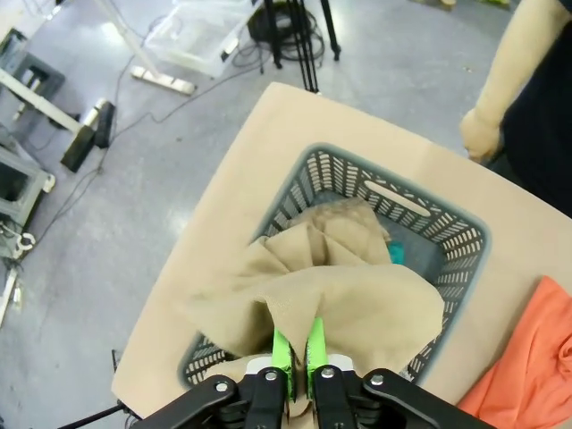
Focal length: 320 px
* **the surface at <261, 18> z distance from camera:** 1.511 m.
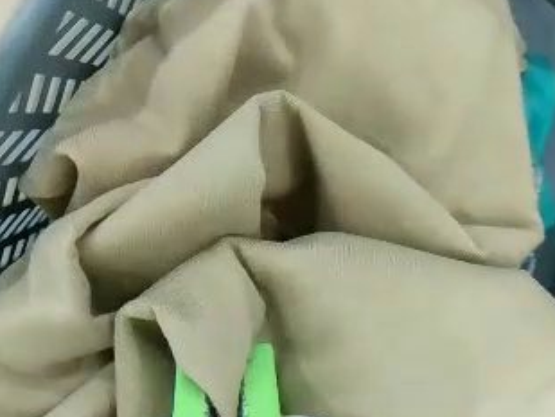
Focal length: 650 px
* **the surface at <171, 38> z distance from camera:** 0.174 m.
